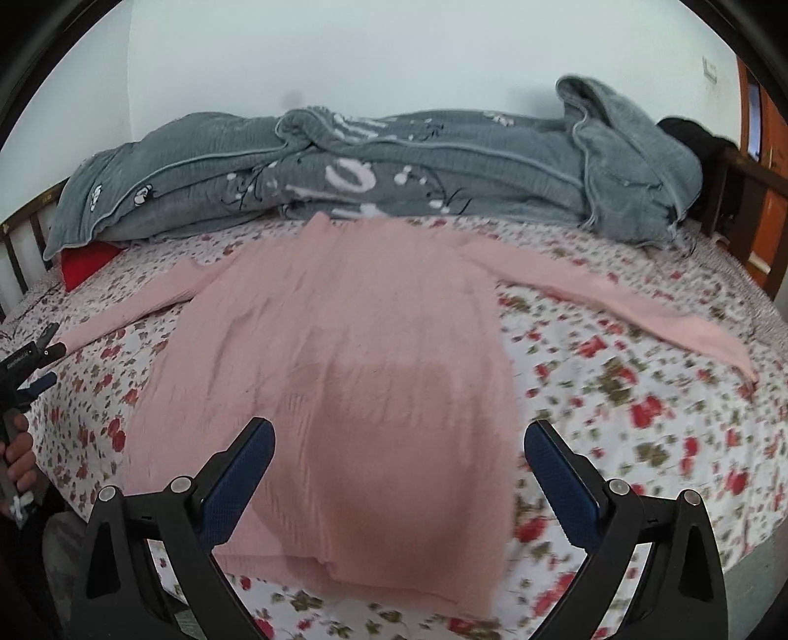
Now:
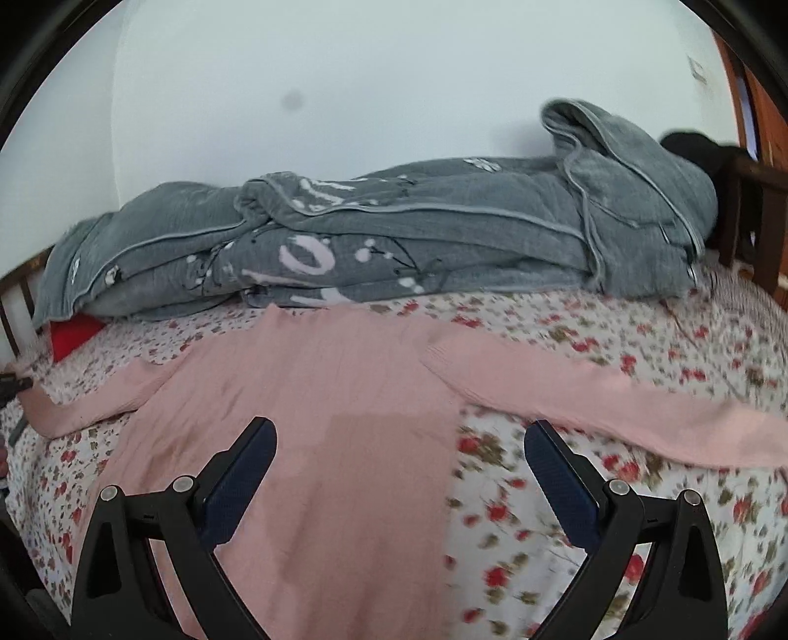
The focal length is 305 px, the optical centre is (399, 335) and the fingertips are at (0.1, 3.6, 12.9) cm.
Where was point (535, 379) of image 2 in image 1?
[542, 272]
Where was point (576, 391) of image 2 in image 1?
[571, 281]
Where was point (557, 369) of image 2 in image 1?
[556, 269]
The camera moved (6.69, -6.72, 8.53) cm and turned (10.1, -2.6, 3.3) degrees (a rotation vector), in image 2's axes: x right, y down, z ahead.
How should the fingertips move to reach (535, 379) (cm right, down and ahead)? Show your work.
In image 1: (542, 272)
Lens distortion: too large to triangulate
Depth by eye ≈ 25.1 cm
Right of the camera ≈ 12.1 cm
Down from the camera ≈ 3.9 cm
Offset = (right, down, depth) - fingertips = (12.1, 3.9, 25.1) - (0.1, 3.6, 12.9) = (12.0, 0.3, 12.2) cm
Between the fingers? no
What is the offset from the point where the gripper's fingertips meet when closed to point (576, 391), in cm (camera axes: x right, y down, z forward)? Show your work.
In image 1: (571, 281)
Lens distortion: too large to triangulate
Depth by eye ≈ 22.5 cm
Right of the camera ≈ 15.1 cm
Down from the camera ≈ 4.7 cm
Offset = (right, down, depth) - fingertips = (15.1, 4.7, 22.5) - (0.1, 3.6, 12.9) = (15.0, 1.1, 9.6) cm
Between the fingers? no
